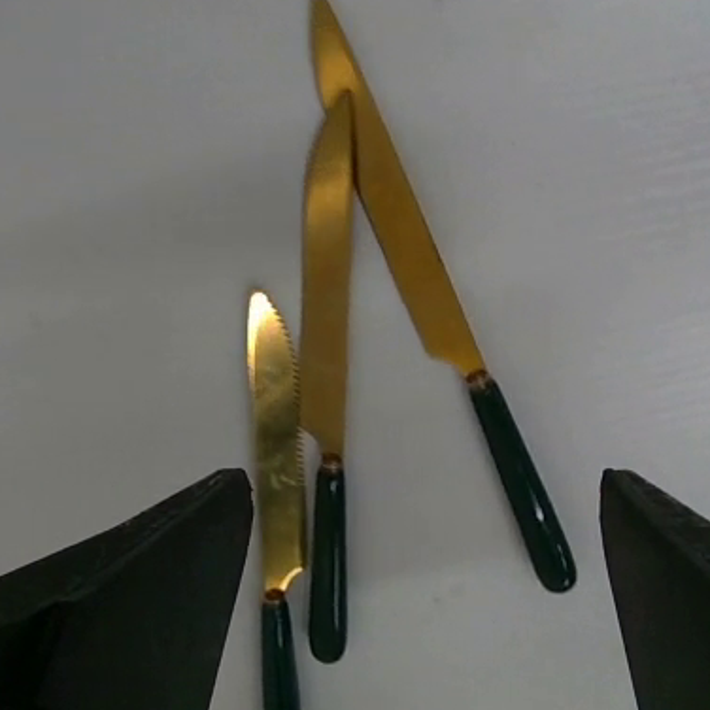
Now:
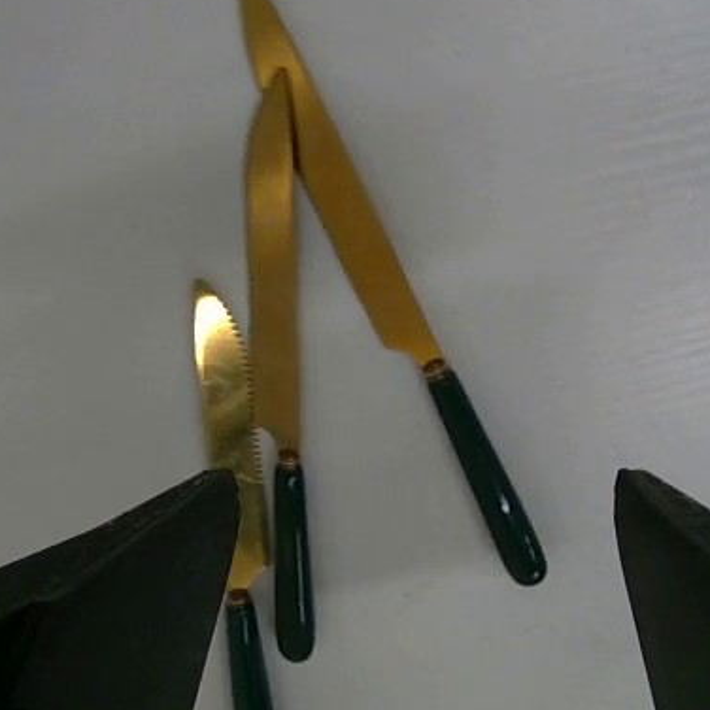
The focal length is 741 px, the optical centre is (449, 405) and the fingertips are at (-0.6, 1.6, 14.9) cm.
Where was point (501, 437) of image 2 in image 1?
[538, 447]
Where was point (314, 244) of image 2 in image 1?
[367, 257]
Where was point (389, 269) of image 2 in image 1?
[439, 284]
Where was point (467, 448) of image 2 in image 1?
[505, 457]
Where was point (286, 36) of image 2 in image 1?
[351, 59]
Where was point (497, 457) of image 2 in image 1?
[534, 467]
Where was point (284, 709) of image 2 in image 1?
[312, 709]
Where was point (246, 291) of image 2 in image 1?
[299, 301]
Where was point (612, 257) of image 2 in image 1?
[650, 277]
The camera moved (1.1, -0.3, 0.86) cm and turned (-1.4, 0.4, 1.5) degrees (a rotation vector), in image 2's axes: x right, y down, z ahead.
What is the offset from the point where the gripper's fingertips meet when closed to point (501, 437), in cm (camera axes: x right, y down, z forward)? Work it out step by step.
Match in image 1: (538, 447)
Lens distortion: small
Without the rotation = (538, 447) rotated by (1.4, -0.4, -1.5) degrees = (533, 427)
Parallax in x = 533 - 501 = 32 px
Pixels from centre = 533 - 449 = 84 px
Depth = (focal length × move right - pixels from centre × move ahead) / parallax = (741 × 1.1 - 84 × 0.86) / 32 = (815.1 - 72.24) / 32 = 742.86 / 32 = 23.2 cm
Right of the camera = (x - centre x) × depth / focal length = (501 - 449) × 23.2 / 741 = 1.6 cm
Down from the camera = (y - centre y) × depth / focal length = (437 - 405) × 23.2 / 741 = 1.0 cm
From the fingertips = (right, down, depth) - fingertips = (1.6, 1.0, 23.2) - (-0.6, 1.6, 14.9) = (2.2, -0.6, 8.3) cm
Between the fingers? no
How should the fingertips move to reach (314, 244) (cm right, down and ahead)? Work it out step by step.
Match in image 1: (367, 257)
Lens distortion: small
Without the rotation = (367, 257) rotated by (1.4, -0.4, -1.5) degrees = (357, 240)
Parallax in x = 357 - 314 = 43 px
Pixels from centre = 357 - 449 = -92 px
Depth = (focal length × move right - pixels from centre × move ahead) / parallax = (741 × 1.1 - (-92) × 0.86) / 43 = (815.1 - (-79.12)) / 43 = 894.22 / 43 = 20.8 cm
Right of the camera = (x - centre x) × depth / focal length = (314 - 449) × 20.8 / 741 = -3.8 cm
Down from the camera = (y - centre y) × depth / focal length = (244 - 405) × 20.8 / 741 = -4.5 cm
From the fingertips = (right, down, depth) - fingertips = (-3.8, -4.5, 20.8) - (-0.6, 1.6, 14.9) = (-3.2, -6.1, 5.9) cm
Between the fingers? no
